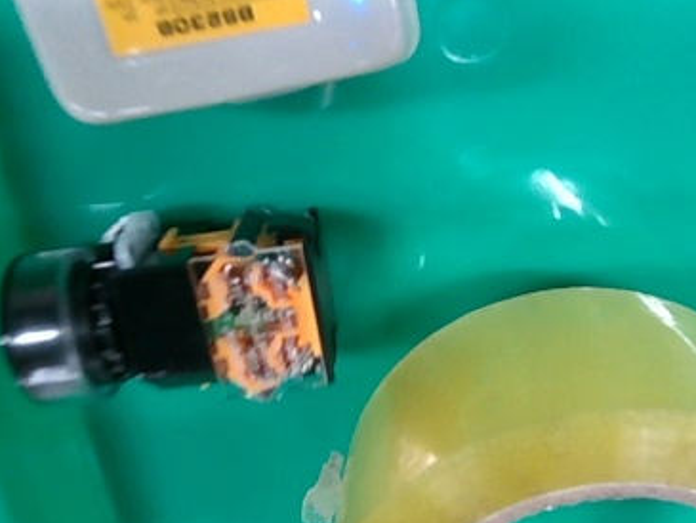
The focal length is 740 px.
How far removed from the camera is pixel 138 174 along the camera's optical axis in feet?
0.57

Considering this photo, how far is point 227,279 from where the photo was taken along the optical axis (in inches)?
6.04

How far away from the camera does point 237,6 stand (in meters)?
0.11

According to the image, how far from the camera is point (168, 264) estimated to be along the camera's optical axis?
0.15 metres

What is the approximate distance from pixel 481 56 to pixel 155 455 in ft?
0.44

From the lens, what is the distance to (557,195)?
0.17m

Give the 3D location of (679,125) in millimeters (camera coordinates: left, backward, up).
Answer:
(-75, -163, 31)

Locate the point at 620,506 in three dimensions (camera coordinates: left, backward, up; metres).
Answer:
(-0.079, -0.203, -0.071)

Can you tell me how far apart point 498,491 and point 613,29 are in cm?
10.1

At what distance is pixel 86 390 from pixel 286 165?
65 millimetres

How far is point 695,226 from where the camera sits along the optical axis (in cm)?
17.1

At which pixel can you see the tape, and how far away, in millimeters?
[618, 516], 205 millimeters

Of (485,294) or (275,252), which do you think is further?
(485,294)

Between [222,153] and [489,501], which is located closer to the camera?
[489,501]

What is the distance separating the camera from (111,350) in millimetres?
158

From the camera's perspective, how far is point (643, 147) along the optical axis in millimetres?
165

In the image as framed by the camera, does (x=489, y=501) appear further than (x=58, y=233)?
No

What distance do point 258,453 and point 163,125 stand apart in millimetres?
90
